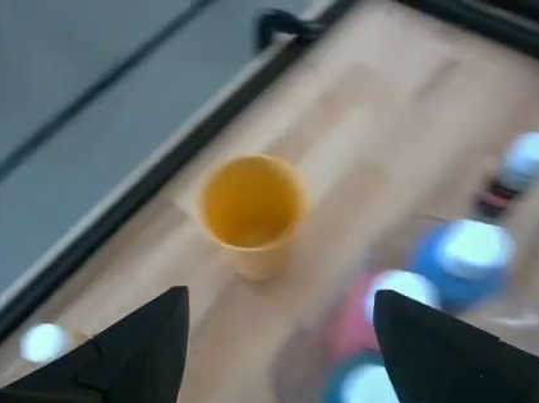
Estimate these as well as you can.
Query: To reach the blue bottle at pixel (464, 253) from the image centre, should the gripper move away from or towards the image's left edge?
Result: away from
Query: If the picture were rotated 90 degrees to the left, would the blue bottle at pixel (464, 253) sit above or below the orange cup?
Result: above
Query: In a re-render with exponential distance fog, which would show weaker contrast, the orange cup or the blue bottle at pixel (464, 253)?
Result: the orange cup
